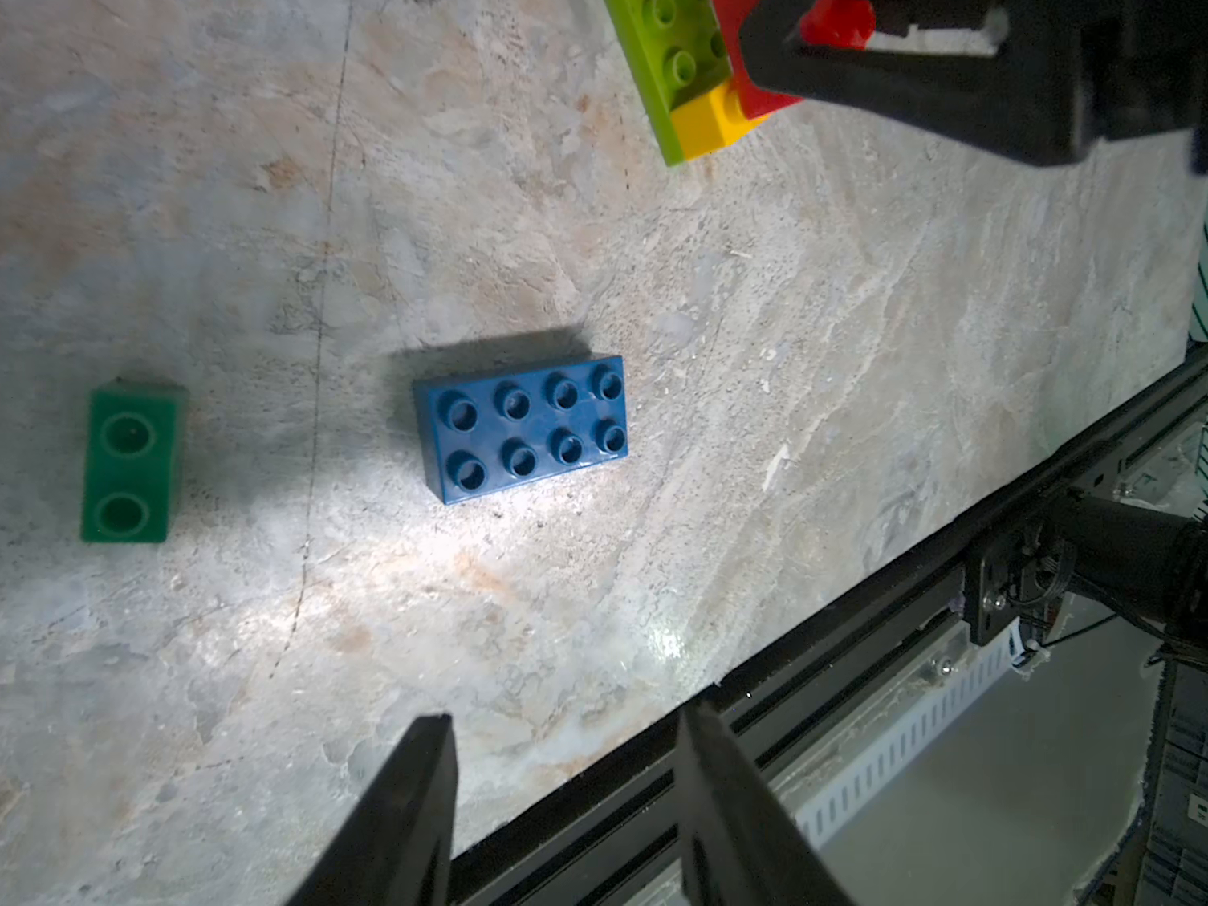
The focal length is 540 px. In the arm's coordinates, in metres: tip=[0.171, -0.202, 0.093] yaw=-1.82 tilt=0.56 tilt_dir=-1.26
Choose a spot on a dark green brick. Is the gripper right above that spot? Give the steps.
Dark green brick: pixel (127, 464)
Spot straight below the gripper: (433, 556)
Offset right in the image ≈ -0.069 m
Offset up in the image ≈ 0.040 m
Image right, in the arm's axes = (cos(yaw), sin(yaw)) = (cos(-1.82), sin(-1.82)) = (-0.247, -0.969)
Image up, in the arm's axes = (-sin(yaw), cos(yaw)) = (0.969, -0.247)
Move = offset right · image right + offset up · image up = -0.069 · (-0.247, -0.969) + 0.040 · (0.969, -0.247) = (0.056, 0.057) m
Target = tip + move = (0.171, -0.202) + (0.056, 0.057) = (0.227, -0.145) m
Length of the move = √(0.056² + 0.057²) = 0.080 m
Lined up (within 0.02 m)? 0.080 ≥ 0.02, so no
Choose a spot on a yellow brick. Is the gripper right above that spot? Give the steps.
Yellow brick: pixel (707, 123)
Spot straight below the gripper: (433, 556)
Offset right in the image ≈ 0.084 m
Offset up in the image ≈ 0.124 m
Image right, in the arm's axes = (cos(yaw), sin(yaw)) = (cos(-1.82), sin(-1.82)) = (-0.247, -0.969)
Image up, in the arm's axes = (-sin(yaw), cos(yaw)) = (0.969, -0.247)
Move = offset right · image right + offset up · image up = 0.084 · (-0.247, -0.969) + 0.124 · (0.969, -0.247) = (0.099, -0.112) m
Target = tip + move = (0.171, -0.202) + (0.099, -0.112) = (0.270, -0.314) m
Length of the move = √(0.099² + (-0.112)²) = 0.149 m
Lined up (within 0.02 m)? 0.149 ≥ 0.02, so no
